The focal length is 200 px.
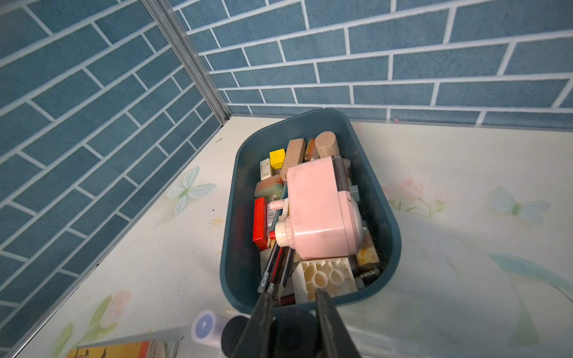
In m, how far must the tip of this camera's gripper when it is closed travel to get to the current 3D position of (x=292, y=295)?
0.116

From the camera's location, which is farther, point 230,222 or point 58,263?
point 58,263

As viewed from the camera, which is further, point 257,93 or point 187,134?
point 187,134

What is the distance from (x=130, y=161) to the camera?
424 millimetres

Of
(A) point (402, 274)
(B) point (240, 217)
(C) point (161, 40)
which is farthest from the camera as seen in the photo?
(C) point (161, 40)

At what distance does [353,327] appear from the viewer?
18.6 centimetres

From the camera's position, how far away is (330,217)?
0.586 ft

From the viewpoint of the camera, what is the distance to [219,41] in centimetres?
41.7

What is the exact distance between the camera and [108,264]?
1.120 feet

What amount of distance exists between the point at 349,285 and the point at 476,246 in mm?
133

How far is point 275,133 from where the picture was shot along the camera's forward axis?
0.316m

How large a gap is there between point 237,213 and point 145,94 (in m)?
0.373

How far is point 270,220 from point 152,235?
23.7cm

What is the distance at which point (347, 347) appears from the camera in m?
0.062

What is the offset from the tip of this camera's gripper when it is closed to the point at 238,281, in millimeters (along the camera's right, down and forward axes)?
(-51, 37, 102)

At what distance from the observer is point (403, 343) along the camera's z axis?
6.68 inches

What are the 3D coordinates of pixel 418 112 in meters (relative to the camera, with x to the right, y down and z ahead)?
(0.207, -0.109, 0.323)

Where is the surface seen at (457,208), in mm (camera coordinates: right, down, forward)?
(185, 23, 221)

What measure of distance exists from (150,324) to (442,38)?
492 millimetres

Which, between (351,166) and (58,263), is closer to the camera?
(351,166)

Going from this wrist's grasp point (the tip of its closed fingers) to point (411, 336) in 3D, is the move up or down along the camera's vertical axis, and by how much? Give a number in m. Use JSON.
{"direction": "down", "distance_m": 0.069}

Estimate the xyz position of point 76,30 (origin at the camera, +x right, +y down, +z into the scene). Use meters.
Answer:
(-0.353, -0.240, 0.334)

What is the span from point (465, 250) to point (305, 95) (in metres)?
0.340

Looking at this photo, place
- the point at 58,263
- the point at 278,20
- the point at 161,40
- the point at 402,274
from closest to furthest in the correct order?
1. the point at 402,274
2. the point at 278,20
3. the point at 58,263
4. the point at 161,40

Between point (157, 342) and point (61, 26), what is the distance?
462 mm

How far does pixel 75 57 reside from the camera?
0.338 meters

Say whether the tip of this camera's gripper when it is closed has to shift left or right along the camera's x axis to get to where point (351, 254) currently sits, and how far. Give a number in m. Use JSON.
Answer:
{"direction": "right", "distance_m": 0.056}
